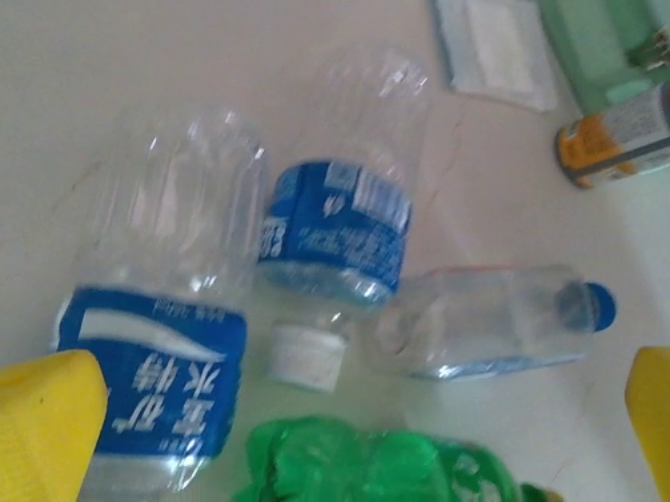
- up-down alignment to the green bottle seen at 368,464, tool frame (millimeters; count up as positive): -108
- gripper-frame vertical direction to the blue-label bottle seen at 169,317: down
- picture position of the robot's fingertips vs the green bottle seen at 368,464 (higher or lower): higher
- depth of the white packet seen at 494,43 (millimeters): 389
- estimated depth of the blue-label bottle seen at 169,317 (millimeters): 162
